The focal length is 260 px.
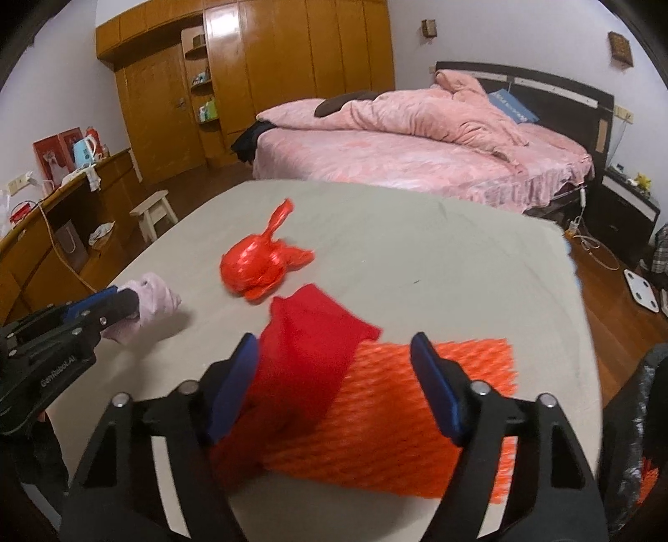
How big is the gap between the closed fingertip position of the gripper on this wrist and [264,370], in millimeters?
50

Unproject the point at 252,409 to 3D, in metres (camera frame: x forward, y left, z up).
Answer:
(0.119, 0.045, -0.073)

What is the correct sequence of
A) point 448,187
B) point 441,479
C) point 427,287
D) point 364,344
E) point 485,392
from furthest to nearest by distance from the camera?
point 448,187
point 427,287
point 364,344
point 441,479
point 485,392

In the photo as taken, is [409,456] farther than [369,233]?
No

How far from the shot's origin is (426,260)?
0.239 m

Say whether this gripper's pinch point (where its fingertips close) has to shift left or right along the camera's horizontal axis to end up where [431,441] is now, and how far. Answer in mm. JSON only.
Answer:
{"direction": "right", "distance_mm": 48}

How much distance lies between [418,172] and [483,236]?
0.378 m

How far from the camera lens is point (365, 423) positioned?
0.118 m

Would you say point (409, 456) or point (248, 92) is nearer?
point (409, 456)

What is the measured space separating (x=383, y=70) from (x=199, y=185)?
8.895ft

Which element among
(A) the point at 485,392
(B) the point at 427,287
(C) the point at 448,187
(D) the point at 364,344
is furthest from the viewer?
(C) the point at 448,187

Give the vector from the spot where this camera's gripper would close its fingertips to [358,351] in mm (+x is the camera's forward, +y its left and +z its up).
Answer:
(21, -13, -11)

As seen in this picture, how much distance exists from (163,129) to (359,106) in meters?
2.942

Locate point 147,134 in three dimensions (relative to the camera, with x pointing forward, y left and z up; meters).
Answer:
(2.294, 2.460, 1.816)

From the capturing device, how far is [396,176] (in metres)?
0.558

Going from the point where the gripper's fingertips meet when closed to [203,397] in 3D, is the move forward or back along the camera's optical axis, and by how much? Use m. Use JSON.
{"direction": "back", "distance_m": 0.062}

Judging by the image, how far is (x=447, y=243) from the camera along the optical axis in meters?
0.255

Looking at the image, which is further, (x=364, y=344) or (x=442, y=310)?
(x=442, y=310)

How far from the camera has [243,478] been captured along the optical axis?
4.18 inches

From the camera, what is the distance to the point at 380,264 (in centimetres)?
24.0

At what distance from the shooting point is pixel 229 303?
22.1 cm

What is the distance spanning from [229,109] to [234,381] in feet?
10.055

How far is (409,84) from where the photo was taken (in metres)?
2.503

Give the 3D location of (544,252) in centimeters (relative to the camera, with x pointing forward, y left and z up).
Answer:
(23.1, -25.2, 2.6)

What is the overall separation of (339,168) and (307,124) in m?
0.743

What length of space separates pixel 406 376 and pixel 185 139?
143.16 inches

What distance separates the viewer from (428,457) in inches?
3.86
